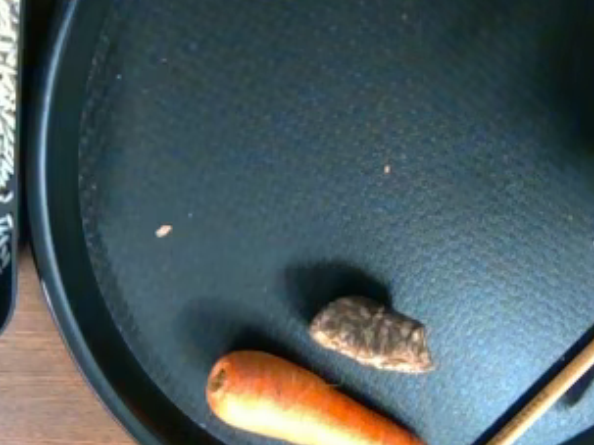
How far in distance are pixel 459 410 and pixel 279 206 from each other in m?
0.14

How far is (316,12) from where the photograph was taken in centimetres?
24.1

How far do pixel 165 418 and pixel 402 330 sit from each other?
111 mm

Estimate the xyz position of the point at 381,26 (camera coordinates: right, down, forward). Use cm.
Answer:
(3.3, -7.6, 24.7)

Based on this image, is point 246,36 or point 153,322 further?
point 153,322

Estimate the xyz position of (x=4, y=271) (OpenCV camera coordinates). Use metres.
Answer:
(-0.114, 0.019, 0.248)

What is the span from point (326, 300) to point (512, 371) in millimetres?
106

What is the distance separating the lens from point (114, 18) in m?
0.23

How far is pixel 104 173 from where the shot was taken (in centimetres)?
24.9

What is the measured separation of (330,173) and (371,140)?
2.2 cm

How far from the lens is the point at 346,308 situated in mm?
278

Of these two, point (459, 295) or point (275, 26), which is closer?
point (275, 26)

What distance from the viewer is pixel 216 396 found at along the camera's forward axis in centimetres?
26.8

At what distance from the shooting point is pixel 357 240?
0.910 feet

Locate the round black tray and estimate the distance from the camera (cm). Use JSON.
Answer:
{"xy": [455, 97], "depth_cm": 26.2}

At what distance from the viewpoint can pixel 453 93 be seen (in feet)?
0.86

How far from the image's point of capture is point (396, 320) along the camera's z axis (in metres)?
0.28

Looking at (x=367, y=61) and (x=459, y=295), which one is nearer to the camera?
(x=367, y=61)
